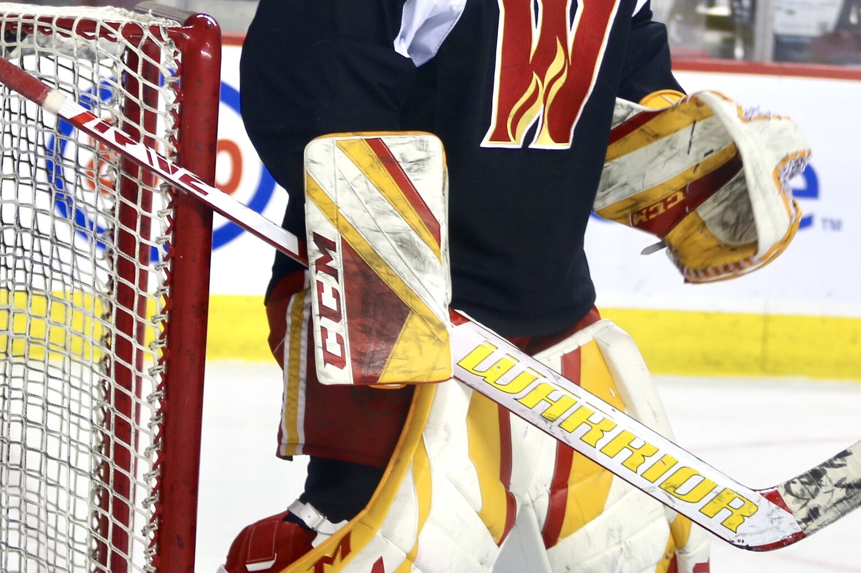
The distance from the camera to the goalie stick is 3.1 m.
